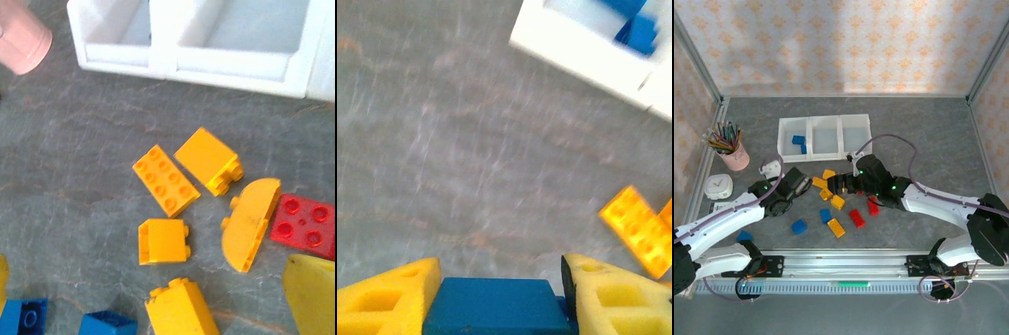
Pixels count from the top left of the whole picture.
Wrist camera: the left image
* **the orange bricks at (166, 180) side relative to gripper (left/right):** right
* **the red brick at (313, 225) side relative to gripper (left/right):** right
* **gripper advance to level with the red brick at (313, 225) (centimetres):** 6.7
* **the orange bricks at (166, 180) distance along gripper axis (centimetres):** 14.0
